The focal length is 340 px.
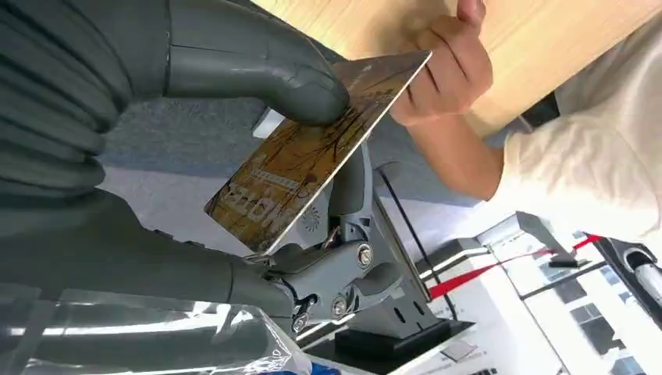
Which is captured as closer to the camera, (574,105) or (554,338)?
(574,105)

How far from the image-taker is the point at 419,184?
2691 mm

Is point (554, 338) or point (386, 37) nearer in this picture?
point (386, 37)

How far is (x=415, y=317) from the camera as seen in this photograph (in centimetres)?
98.4

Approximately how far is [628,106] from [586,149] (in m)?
0.099

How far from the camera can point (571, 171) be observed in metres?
0.530

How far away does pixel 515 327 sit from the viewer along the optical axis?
14.266ft

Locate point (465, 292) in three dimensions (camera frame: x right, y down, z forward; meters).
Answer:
(1.803, 1.383, 4.528)

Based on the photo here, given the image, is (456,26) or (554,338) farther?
(554,338)

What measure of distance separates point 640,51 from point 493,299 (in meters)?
4.548

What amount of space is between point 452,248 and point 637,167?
460.8cm

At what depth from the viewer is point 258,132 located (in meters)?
1.439

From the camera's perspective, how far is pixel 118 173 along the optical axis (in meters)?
1.389

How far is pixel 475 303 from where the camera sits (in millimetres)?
4453

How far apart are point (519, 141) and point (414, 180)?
2.092m

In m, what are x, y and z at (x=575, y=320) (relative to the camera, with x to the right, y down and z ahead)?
(3.142, 1.686, 4.304)

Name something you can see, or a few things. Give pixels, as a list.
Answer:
- card (312,156)

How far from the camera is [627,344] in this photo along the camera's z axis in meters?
3.963
